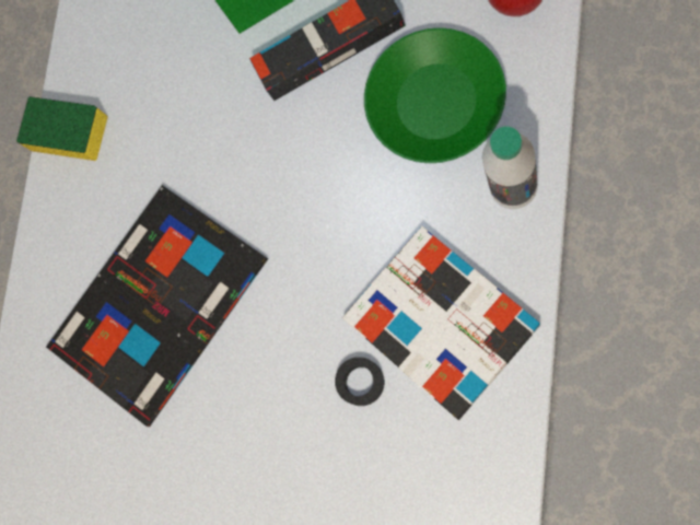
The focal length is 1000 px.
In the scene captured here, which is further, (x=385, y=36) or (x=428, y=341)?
(x=385, y=36)

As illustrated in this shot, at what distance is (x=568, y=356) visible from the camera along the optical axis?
5.571 ft

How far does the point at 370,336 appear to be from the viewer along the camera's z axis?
1.081 m

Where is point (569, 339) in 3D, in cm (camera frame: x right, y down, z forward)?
(37.3, 13.1, 170.3)

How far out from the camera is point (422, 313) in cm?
107.4

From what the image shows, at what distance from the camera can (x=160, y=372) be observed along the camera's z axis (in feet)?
3.729

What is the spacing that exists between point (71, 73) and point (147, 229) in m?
0.237

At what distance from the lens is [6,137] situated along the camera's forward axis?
201.3 cm

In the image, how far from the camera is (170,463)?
112.4 centimetres

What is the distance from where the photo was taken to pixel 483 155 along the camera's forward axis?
39.54 inches

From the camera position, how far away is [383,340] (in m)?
1.077

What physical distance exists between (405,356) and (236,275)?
0.218 meters

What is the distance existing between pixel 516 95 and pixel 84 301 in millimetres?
550

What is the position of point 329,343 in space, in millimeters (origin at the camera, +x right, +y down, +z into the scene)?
(-22, 90, 1114)

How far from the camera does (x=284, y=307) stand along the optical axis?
113.3 centimetres

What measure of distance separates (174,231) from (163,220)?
0.78 inches

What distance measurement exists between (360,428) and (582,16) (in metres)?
1.044

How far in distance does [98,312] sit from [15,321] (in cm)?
11.2

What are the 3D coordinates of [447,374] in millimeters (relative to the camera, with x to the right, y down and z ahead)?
(103, 118, 1055)
